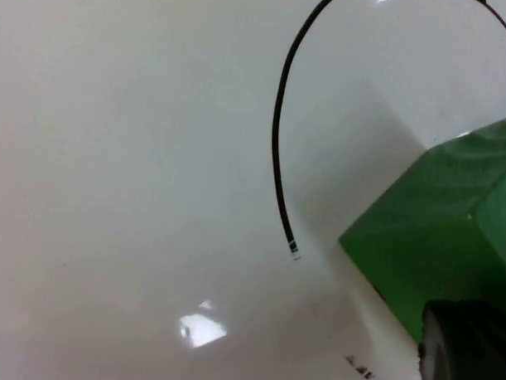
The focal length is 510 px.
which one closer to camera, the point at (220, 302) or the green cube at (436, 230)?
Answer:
Comparing the point at (220, 302) and the green cube at (436, 230), the smaller distance from the camera belongs to the green cube at (436, 230).
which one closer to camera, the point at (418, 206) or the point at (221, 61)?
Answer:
Comparing the point at (418, 206) and the point at (221, 61), the smaller distance from the camera belongs to the point at (418, 206).
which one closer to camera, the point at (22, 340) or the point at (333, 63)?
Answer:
Comparing the point at (22, 340) and the point at (333, 63), the smaller distance from the camera belongs to the point at (22, 340).
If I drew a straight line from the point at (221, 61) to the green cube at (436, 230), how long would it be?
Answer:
From the point at (221, 61) to the green cube at (436, 230) it is 7.9 cm.
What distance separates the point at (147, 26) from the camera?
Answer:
The distance from the camera to the point at (147, 26) comes out to 14.6 cm.
